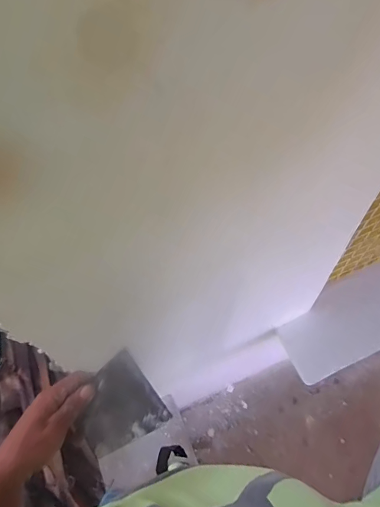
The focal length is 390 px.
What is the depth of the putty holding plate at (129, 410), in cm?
46.4
